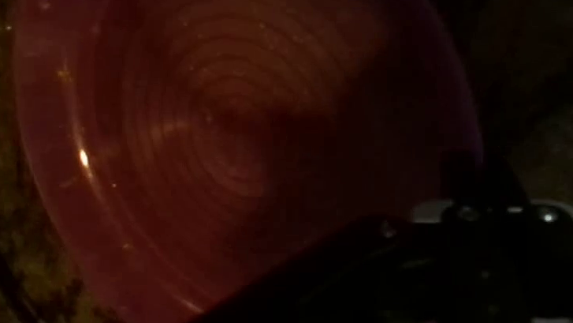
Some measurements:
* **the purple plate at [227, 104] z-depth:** 21.8 centimetres
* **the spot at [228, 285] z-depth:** 23.9 centimetres
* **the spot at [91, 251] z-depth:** 24.9 centimetres
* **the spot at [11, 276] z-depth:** 33.4 centimetres
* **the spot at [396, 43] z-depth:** 17.0 centimetres
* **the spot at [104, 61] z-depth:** 23.1 centimetres
